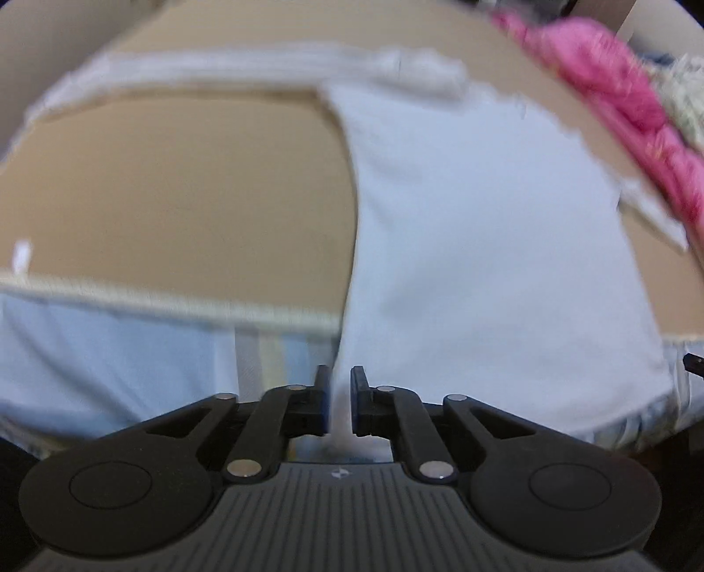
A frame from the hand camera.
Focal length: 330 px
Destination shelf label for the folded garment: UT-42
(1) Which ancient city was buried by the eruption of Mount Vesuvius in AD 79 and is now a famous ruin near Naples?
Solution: Pompeii
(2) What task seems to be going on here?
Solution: The gripper seems to be handling or folding a white long-sleeved garment that is laid out flat.
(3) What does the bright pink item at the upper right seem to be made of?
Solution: It seems to be made of soft, crumpled fabric.
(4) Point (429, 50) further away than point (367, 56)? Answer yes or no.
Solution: yes
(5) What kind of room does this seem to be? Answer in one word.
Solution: Bedroom
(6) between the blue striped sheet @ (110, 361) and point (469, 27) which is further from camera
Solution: point (469, 27)
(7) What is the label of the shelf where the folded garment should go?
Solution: UT-42
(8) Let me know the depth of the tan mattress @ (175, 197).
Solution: 23.9 cm
